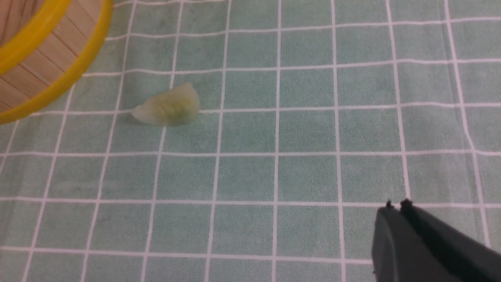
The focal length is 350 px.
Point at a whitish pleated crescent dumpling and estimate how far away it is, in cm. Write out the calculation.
Pixel: (171, 109)
Endpoints: (160, 93), (174, 126)
Size in the image = √((174 − 160)² + (126 − 93)²) = 36 px
Real size ≈ 3.0 cm
Depth = focal length × real size / size in the image = 350 × 3.0 / 36 = 29.2 cm
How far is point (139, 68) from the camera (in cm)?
33.6
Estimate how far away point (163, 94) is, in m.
0.296
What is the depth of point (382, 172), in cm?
27.0
